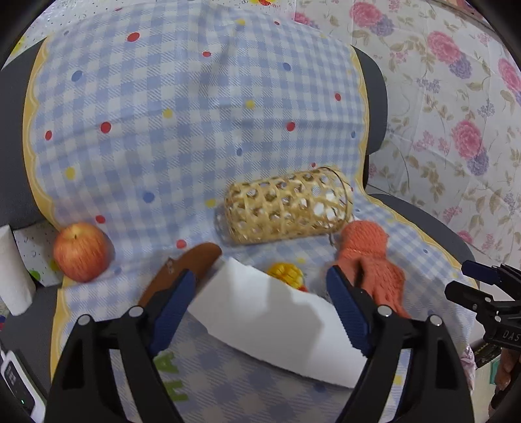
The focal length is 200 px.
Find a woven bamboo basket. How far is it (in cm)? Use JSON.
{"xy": [287, 208], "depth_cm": 21.4}
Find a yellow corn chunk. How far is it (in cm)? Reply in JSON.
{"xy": [287, 275], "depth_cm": 19.2}
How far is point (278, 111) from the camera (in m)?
0.253
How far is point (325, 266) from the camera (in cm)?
21.8
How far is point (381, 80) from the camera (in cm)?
33.3
